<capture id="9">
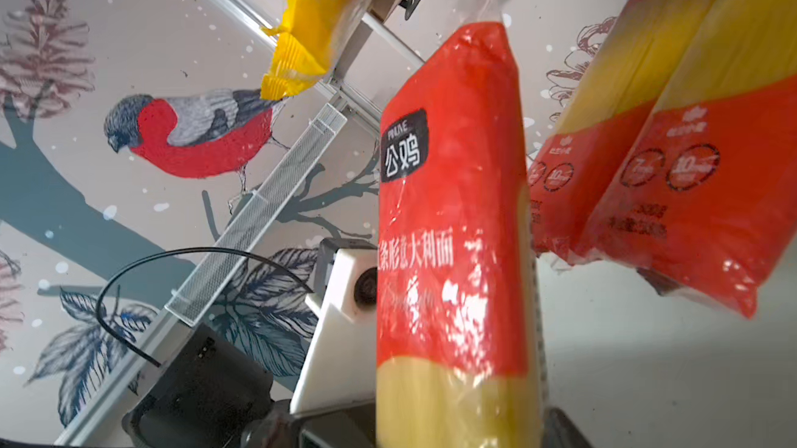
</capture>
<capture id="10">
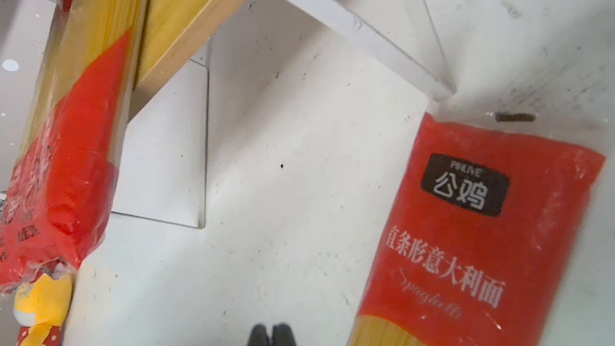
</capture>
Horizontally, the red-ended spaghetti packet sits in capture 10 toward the right.
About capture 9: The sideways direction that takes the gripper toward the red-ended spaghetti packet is right.
